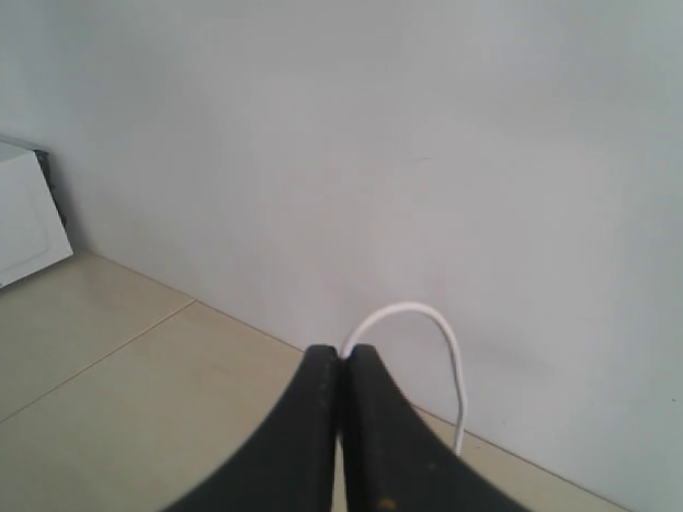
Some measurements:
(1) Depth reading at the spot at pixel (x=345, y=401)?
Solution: 103 millimetres
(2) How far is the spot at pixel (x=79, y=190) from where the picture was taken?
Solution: 1138 millimetres
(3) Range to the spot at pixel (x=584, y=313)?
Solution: 505 millimetres
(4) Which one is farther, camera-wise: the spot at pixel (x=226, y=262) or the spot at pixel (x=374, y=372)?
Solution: the spot at pixel (x=226, y=262)
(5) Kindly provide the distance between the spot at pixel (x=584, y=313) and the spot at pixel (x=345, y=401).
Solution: 460 millimetres
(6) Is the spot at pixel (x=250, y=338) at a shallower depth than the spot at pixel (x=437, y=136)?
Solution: no
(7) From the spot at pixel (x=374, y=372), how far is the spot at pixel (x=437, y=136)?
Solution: 444 millimetres
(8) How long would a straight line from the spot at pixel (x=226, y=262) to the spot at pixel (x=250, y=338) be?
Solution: 132 millimetres
